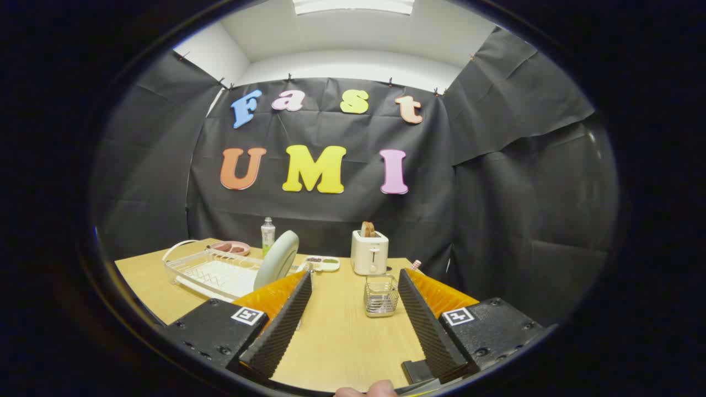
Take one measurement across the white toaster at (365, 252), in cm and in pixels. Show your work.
Real size ≈ 13.5 cm
Opposite edges: (350, 251), (387, 254)
Size in the image = sqrt((387 - 350)^2 + (254 - 251)^2) = 37 px
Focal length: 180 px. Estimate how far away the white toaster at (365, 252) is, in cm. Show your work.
Distance = focal length * real size / size in the image = 180 * 13.5 / 37 = 65.7 cm
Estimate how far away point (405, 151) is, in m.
1.05
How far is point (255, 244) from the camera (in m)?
0.86
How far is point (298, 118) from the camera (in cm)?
96.6
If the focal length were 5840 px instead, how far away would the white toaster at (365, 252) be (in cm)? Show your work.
Distance = focal length * real size / size in the image = 5840 * 13.5 / 37 = 2130.8 cm
